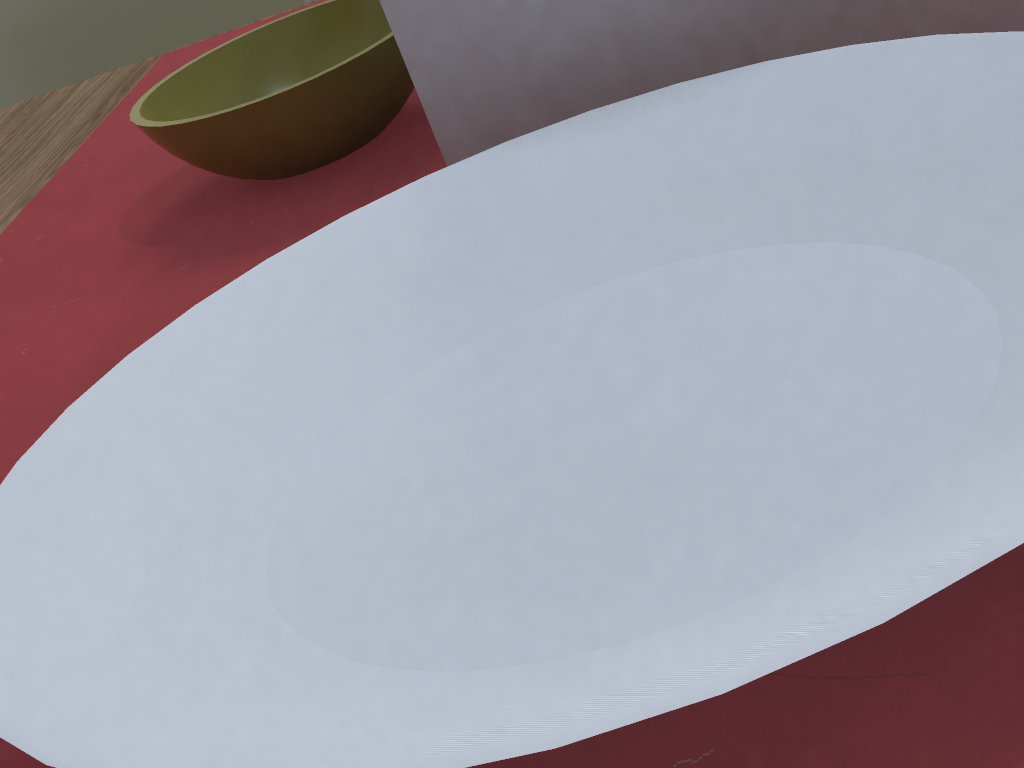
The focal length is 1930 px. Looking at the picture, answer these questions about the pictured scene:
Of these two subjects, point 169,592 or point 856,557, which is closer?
point 856,557

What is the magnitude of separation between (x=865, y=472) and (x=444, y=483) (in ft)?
0.25

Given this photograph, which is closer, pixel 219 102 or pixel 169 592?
pixel 169 592

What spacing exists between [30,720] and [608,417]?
0.358 ft

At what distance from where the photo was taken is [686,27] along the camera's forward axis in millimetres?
426

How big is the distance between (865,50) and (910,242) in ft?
0.19

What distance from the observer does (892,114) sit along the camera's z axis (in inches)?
14.34

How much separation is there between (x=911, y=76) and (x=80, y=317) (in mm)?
228

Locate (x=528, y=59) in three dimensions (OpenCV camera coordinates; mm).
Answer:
(4, -73, 433)

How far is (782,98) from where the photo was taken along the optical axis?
384 mm

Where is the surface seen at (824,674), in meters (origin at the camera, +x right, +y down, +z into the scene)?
(0.040, 0.037, 0.246)

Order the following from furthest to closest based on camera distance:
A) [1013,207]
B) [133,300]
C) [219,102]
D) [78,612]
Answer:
[219,102] → [133,300] → [1013,207] → [78,612]

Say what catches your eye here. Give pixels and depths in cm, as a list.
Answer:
- plate (547, 434): 32.5 cm

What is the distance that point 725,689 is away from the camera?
209 millimetres

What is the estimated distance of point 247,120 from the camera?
1.647ft

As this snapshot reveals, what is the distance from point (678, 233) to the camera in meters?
0.38

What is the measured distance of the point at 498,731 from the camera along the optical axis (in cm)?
22.5

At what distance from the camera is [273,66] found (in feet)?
1.90
